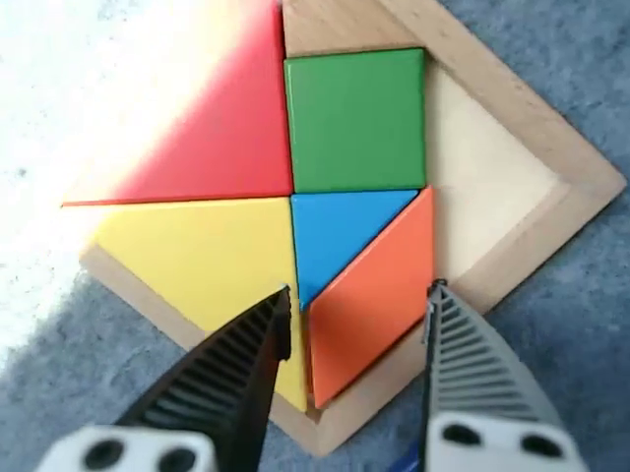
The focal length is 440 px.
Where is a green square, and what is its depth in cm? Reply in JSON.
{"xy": [356, 120], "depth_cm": 11.7}
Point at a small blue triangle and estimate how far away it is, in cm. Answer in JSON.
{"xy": [335, 236], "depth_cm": 12.4}
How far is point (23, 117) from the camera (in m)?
0.135
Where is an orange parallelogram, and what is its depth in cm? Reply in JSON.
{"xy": [369, 305], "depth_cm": 12.7}
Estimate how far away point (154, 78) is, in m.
0.123
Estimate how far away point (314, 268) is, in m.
0.127
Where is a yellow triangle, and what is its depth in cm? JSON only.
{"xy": [208, 265], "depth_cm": 13.3}
